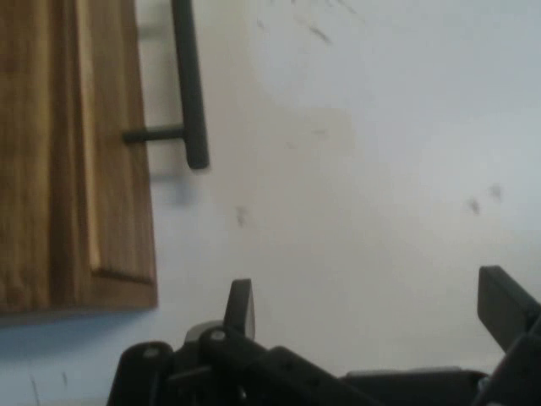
(1) Pick the nearer of the spot at pixel [270, 86] and the handle at [189, 85].
Solution: the handle at [189, 85]
(2) The spot at pixel [232, 87] — depth? A rough figure will do. Don't use digits.
Solution: four hundred twenty-four millimetres
(3) How far away does the spot at pixel [387, 261] sit from the point where this was shot? A rough figure will do. Don't use digits.
Solution: three hundred eighty-five millimetres
(4) Work out how far the spot at pixel [347, 260] is from the camera's viewpoint. A rough figure will do. Don't use digits.
Solution: three hundred eighty-seven millimetres
(5) What's the distance from my viewpoint to the spot at pixel [320, 222]? A rough figure will do. Don't use digits.
Solution: three hundred ninety-five millimetres
